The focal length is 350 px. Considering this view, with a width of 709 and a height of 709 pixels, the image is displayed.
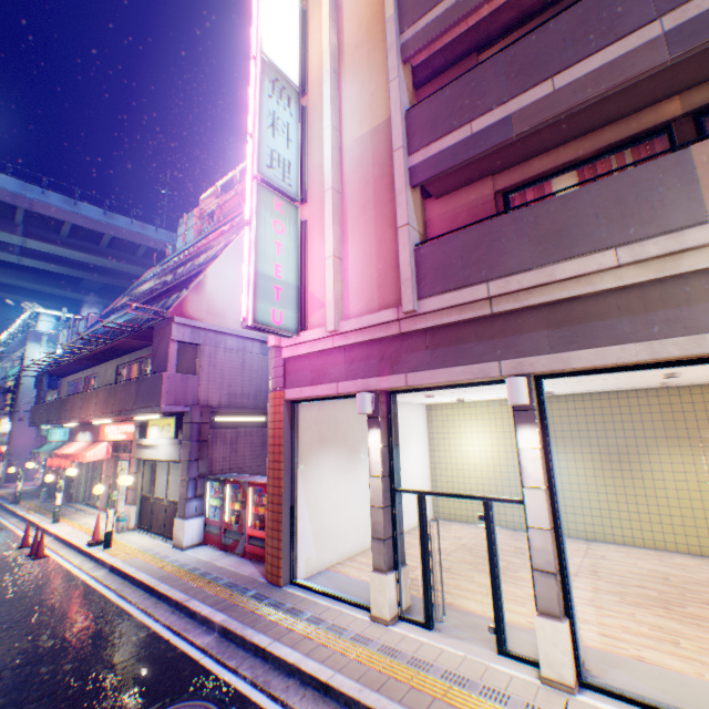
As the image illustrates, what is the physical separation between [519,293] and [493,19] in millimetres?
6442

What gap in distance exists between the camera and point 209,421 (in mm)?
12117

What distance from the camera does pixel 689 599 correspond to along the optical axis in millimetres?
6977

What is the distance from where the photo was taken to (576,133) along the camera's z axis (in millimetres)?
6500

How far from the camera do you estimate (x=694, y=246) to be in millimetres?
4371

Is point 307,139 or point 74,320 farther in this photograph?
point 74,320

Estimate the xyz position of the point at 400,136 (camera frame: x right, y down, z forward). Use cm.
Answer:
(95, -452, 736)

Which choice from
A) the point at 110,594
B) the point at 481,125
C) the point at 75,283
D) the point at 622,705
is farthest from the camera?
the point at 75,283

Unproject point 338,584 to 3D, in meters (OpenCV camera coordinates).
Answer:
(-0.37, 5.26, 8.12)

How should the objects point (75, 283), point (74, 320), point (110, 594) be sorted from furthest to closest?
point (75, 283) > point (74, 320) > point (110, 594)

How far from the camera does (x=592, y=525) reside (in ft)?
35.1

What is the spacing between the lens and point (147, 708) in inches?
192

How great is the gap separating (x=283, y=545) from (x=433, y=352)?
18.7ft

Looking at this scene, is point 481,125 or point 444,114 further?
point 444,114

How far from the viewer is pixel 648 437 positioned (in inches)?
401

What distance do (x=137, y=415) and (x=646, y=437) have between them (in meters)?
16.7

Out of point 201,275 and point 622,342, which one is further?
point 201,275

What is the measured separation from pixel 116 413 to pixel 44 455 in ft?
36.8

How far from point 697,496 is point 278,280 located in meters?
12.2

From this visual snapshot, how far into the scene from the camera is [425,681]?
493 cm

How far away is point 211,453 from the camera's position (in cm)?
1209

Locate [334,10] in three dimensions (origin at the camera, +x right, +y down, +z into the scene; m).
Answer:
(-0.56, -9.47, 9.76)

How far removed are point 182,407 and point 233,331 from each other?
10.9ft
